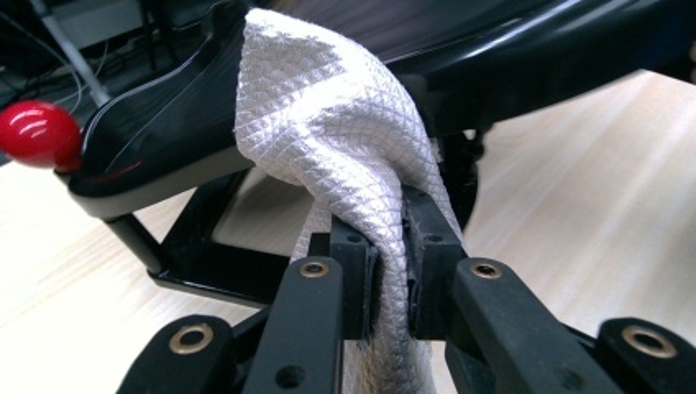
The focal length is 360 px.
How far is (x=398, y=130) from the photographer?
0.088 meters

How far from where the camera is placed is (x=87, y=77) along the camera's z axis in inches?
53.61

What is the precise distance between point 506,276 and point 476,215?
0.238 metres

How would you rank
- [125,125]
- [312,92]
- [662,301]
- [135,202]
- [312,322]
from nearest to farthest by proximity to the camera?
[312,322], [312,92], [135,202], [125,125], [662,301]

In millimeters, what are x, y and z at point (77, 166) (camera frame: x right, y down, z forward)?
(-139, -15, 182)

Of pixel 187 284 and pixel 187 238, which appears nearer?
pixel 187 284

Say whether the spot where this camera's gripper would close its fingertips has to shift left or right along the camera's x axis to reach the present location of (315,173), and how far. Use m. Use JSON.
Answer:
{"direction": "left", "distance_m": 0.018}

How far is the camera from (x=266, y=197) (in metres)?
0.315

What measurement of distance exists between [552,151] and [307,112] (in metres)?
0.325

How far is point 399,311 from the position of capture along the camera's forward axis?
0.265 ft

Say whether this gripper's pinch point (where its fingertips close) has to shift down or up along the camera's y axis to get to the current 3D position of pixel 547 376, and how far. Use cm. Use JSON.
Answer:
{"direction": "down", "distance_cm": 1.6}

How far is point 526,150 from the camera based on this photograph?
0.340m

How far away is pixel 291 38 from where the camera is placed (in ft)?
0.274

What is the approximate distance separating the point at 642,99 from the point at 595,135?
9.2cm

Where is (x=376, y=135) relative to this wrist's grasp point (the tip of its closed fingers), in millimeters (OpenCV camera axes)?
(-3, -22, -25)

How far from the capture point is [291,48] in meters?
0.084

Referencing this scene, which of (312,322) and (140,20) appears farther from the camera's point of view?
(140,20)

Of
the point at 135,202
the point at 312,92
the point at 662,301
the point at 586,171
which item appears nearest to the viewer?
the point at 312,92

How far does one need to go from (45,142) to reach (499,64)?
0.192m

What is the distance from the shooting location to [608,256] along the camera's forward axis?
0.863ft

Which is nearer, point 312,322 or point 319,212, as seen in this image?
point 312,322

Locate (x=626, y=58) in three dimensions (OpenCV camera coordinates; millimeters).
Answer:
(88, -43, 110)

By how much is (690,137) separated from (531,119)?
0.466 feet

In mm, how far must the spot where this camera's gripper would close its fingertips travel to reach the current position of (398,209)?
25

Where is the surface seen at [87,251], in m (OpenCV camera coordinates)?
(-0.214, 0.046, 0.291)

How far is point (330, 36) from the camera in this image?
8.4 centimetres

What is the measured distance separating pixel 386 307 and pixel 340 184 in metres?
0.030
